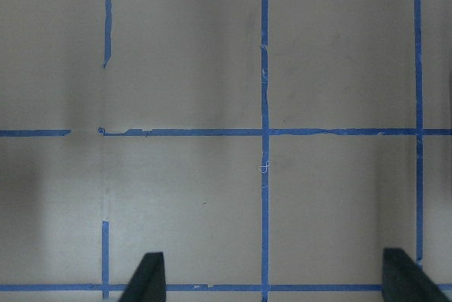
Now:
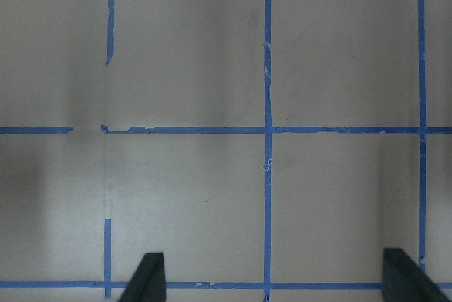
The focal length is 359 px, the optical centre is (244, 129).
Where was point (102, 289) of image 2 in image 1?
[100, 291]
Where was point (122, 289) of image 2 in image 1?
[120, 291]
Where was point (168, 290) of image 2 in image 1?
[167, 292]
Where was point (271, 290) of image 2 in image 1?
[269, 293]
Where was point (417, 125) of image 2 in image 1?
[414, 127]
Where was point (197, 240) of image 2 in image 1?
[195, 242]
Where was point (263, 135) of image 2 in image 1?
[260, 137]
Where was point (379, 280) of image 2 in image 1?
[379, 282]
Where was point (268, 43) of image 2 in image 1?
[265, 45]
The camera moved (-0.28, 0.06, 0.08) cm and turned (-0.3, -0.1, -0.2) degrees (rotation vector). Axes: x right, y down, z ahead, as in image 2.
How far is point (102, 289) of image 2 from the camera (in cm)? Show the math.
In image 1: (100, 291)
Lens distortion: small
Corrected for the turn = (100, 291) rotated by (0.3, 0.1, 0.2) degrees = (101, 288)
Disparity in x = 101 - 102 = -1 px, too small to triangulate
Depth by eye ≈ 55.1 cm
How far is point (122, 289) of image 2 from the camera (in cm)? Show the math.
In image 1: (120, 291)
Lens distortion: small
Corrected for the turn = (120, 291) rotated by (0.3, 0.1, 0.2) degrees = (120, 288)
Disparity in x = 120 - 122 = -2 px, too small to triangulate
Depth by eye ≈ 55.1 cm
